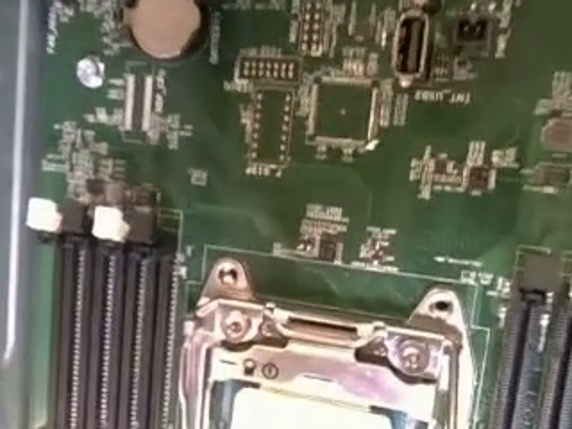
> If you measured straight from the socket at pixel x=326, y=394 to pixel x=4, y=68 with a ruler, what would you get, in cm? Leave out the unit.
12.3
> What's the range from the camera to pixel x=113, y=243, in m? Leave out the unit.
0.188
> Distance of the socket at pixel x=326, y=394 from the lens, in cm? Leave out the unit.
18.0
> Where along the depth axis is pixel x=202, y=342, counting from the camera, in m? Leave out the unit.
0.190
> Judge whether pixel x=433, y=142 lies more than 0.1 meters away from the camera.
yep
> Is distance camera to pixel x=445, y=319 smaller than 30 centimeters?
yep
